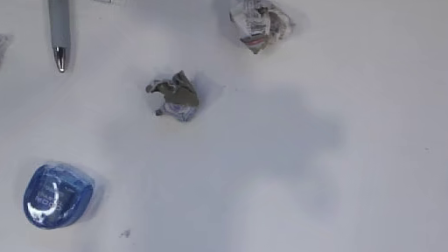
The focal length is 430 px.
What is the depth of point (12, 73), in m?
0.30
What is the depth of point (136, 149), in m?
0.31
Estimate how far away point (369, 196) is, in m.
0.32
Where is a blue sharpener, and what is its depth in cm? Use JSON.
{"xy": [54, 195], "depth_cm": 28.7}
